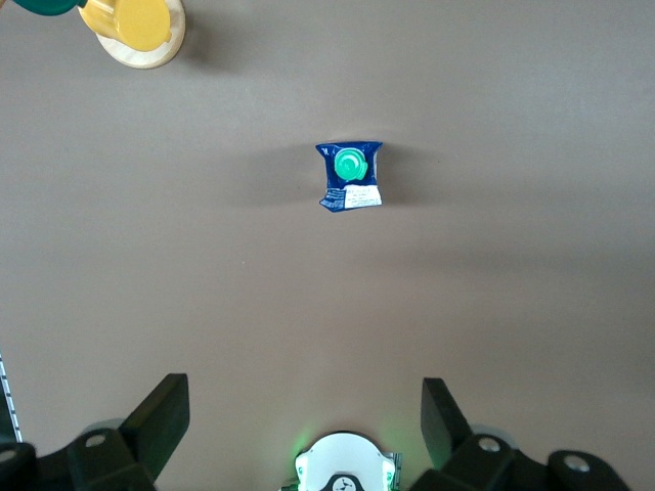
Point <559, 195> lies at roughly 0.599m from the camera.
The camera sees point <44, 75> at a depth of 0.591m.
Checking point <247, 359> against point <335, 198>, the farther from the camera turns out to be point <247, 359>.
The estimated depth of point <234, 469> from the camera is 0.774m.
The camera sees point <406, 471> at a depth of 0.753m.
Point <447, 107> is at a depth of 0.574m.
